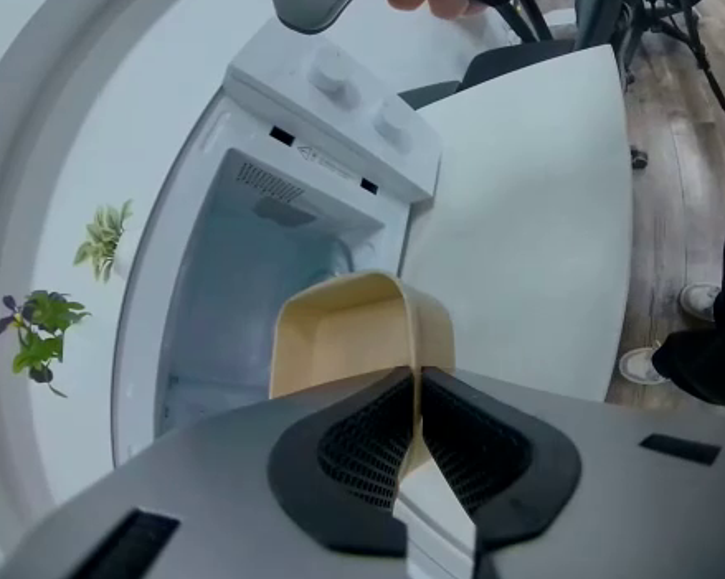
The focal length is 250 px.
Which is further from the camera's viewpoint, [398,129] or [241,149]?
[398,129]

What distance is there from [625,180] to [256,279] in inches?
20.16

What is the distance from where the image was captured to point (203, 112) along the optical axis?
159 millimetres

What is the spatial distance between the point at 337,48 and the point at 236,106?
104mm

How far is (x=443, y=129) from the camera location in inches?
11.50

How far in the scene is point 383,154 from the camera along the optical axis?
22.4 centimetres

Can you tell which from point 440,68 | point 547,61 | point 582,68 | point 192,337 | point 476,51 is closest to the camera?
point 582,68

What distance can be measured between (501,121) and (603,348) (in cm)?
26.4

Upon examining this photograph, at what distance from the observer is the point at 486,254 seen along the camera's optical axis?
0.218 meters

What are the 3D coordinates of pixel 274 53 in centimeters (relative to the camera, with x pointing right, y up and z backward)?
(-8.3, 18.6, -15.0)

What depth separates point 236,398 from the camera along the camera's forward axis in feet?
1.350

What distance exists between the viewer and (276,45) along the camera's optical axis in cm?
14.8

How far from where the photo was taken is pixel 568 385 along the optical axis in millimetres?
142

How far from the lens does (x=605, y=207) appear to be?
129 millimetres

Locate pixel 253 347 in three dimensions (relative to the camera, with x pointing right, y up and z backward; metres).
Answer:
(-0.198, -0.107, -0.458)

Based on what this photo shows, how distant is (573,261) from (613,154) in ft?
0.343

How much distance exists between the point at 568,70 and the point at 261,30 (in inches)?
12.63

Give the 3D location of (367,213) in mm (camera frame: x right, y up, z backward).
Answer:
(4, 81, -261)

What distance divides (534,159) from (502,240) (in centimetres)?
9.1

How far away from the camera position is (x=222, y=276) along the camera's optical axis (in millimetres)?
410

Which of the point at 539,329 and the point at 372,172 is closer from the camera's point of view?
the point at 539,329

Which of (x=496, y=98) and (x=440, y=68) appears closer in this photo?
(x=496, y=98)

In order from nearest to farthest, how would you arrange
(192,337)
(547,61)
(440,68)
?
(547,61) < (192,337) < (440,68)
